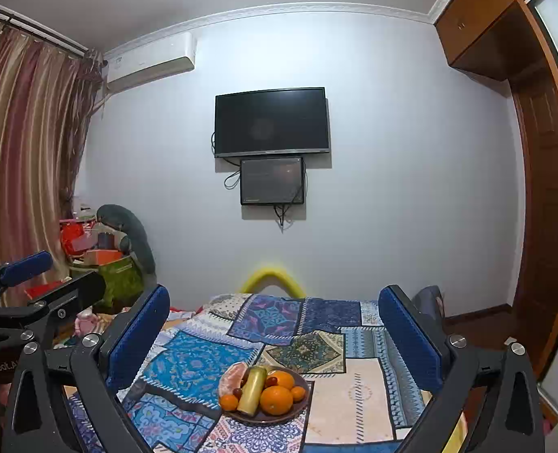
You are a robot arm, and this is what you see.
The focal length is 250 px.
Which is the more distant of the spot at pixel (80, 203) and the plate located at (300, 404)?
the spot at pixel (80, 203)
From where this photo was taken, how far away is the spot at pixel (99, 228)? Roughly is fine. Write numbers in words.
five feet
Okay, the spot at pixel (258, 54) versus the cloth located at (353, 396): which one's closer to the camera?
the cloth located at (353, 396)
